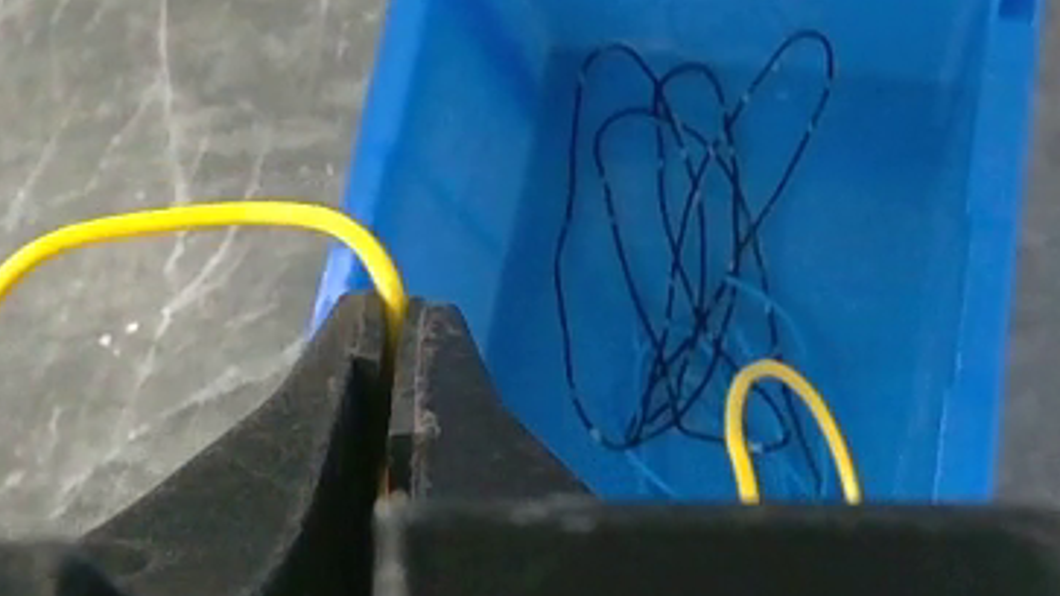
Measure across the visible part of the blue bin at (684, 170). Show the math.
Actual span ~ 15.0 cm
Edge pixels: (356, 157), (1021, 182)
Span in the image = sqrt((1021 - 356)**2 + (182 - 157)**2) = 665 px
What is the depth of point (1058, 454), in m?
0.35
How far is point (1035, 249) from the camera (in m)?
0.37
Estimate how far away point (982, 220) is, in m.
0.27
